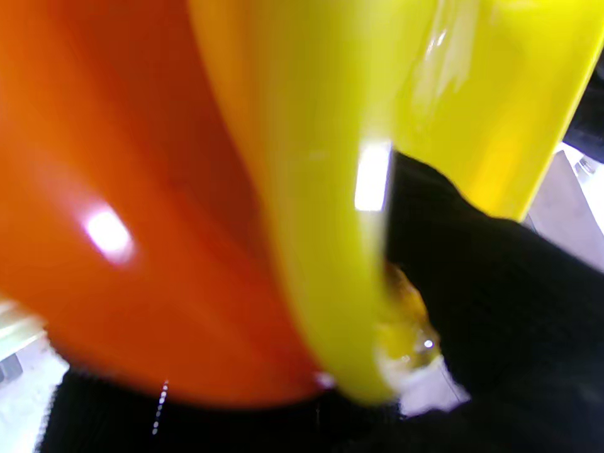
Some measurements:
does the camera sit more than 30 mm from the spot at pixel <503, 265> Yep
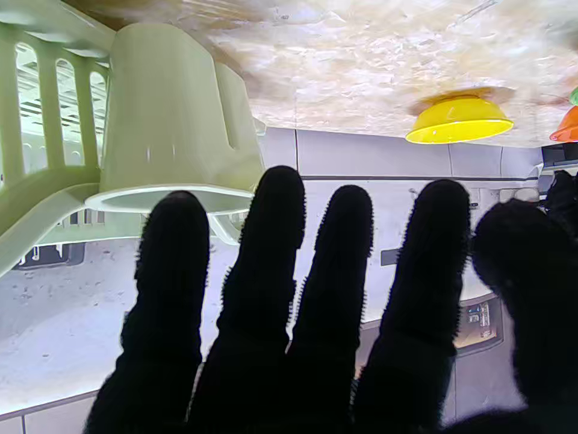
does the camera sit more than 900 mm from the spot at pixel <494, 103> Nope
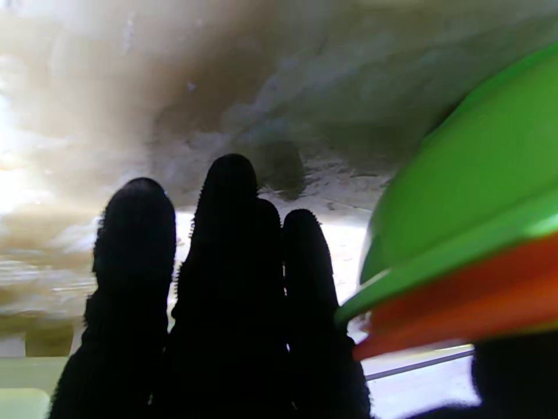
does the camera sit more than 100 mm from the spot at pixel <365, 156> Yep
